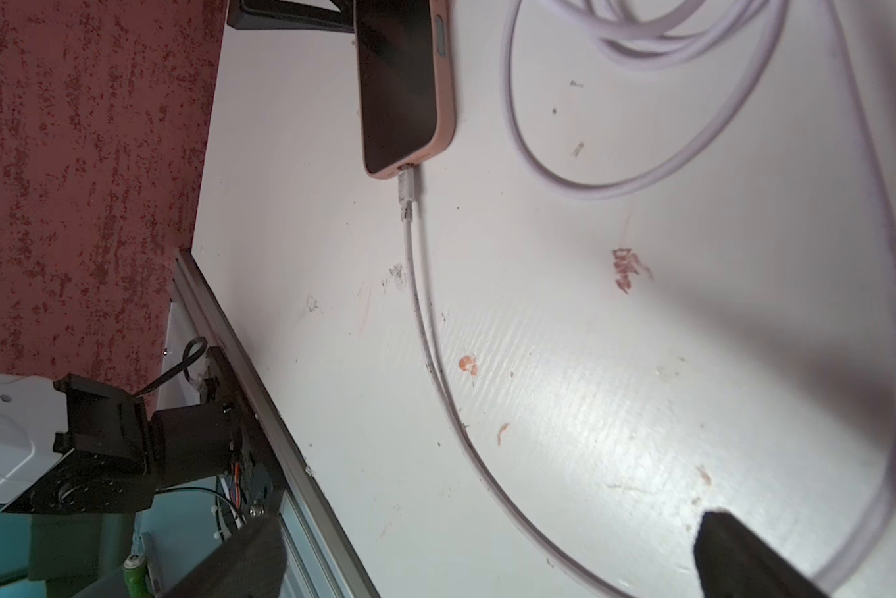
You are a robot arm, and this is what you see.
Operator: In which direction and by how much should the end effector translate sideways to align with the phone at x=396, y=53?
Robot: left by 2.0 inches
Operator: Sideways, where's the port at x=404, y=165 compared to the fingertips?
Robot: left by 1.8 inches
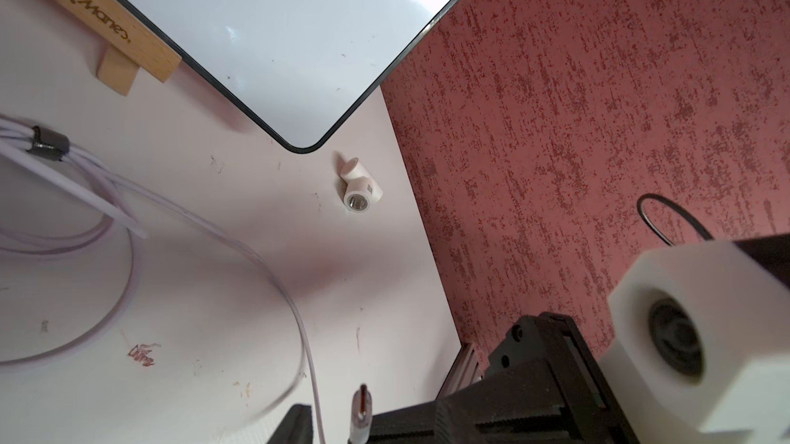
Operator: In which direction and by how much should the end effector translate sideways to align with the white board at x=291, y=26?
Robot: left by 2.4 inches
Operator: Sideways, where's the small white fitting at x=358, y=190 compared to the fingertips?
Robot: left by 0.8 inches
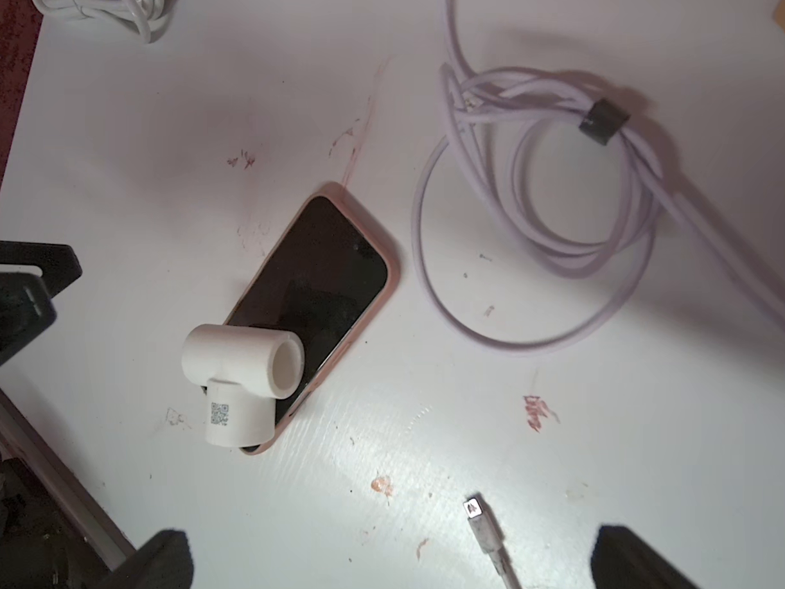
Operator: In which direction and by how much should the end effector translate sideways to align with the loose coil at x=564, y=198?
Robot: right by 3.2 inches
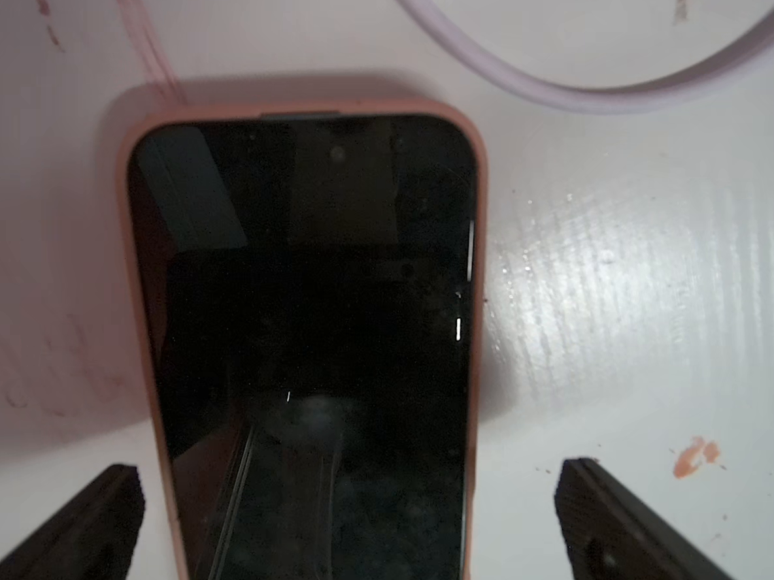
Operator: In which direction and by how much should the end effector translate sideways to align with the phone at x=304, y=285?
Robot: left by 0.4 inches
